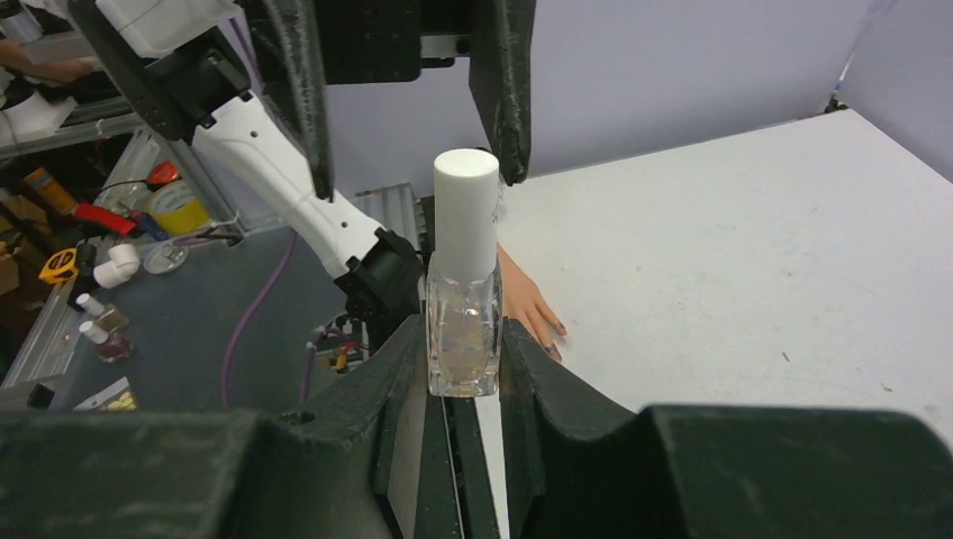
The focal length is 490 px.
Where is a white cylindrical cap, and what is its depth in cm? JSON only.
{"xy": [464, 167], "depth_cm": 11.1}
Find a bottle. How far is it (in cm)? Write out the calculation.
Location: (464, 283)
Endpoints: (464, 149), (464, 396)
Apparent size = 396 - 149 = 247 px
True size ≈ 6.5 cm
Distance from the camera = focal length * true size / apparent size = 490 * 6.5 / 247 = 12.9 cm
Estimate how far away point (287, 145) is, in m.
0.47
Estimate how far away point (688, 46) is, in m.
0.73
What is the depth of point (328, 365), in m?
0.60
